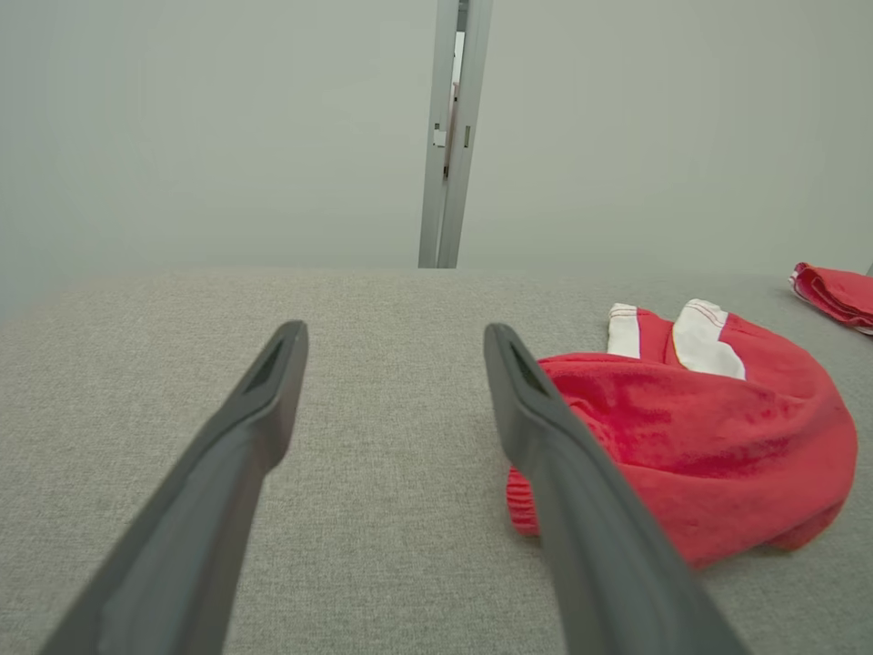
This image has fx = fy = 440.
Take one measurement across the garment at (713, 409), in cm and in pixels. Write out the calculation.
Real span ≈ 20.9 cm
Edge pixels: (636, 307), (811, 539)
Apparent span = √((811 − 636)² + (539 − 307)²) = 291 px
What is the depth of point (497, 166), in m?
0.79
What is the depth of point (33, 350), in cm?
36.8
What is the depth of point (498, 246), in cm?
86.0
